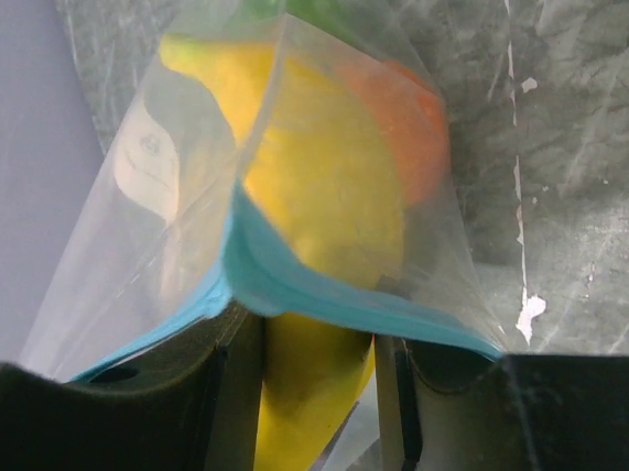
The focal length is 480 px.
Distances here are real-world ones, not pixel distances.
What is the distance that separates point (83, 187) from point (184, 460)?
1.972 feet

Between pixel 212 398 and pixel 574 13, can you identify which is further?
pixel 574 13

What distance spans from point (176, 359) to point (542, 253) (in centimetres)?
23.1

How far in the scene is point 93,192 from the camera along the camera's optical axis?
606 mm

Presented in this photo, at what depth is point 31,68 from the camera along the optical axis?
0.550 m

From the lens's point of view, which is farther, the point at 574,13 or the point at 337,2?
the point at 337,2

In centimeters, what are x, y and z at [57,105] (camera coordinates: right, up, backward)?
(-30.0, 15.3, -57.2)

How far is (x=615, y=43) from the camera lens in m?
0.199

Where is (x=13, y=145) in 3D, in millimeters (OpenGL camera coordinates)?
(-333, 100, -546)

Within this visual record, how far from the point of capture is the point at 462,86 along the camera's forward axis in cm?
25.5

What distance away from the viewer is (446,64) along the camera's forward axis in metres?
0.256

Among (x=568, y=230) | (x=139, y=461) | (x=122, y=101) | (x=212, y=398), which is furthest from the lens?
(x=122, y=101)

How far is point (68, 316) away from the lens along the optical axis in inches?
23.42

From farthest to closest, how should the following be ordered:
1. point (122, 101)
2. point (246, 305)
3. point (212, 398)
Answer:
1. point (122, 101)
2. point (246, 305)
3. point (212, 398)

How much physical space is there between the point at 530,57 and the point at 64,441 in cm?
24.6

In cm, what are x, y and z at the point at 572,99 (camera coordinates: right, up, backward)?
(12.4, 6.5, -22.0)

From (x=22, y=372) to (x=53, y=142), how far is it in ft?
2.016

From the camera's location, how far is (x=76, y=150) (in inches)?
23.22

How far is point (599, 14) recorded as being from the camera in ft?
0.654

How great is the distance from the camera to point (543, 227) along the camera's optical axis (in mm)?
252

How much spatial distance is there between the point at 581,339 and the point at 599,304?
2.6 cm

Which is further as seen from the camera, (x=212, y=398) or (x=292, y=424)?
(x=292, y=424)

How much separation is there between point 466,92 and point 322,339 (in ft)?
0.614
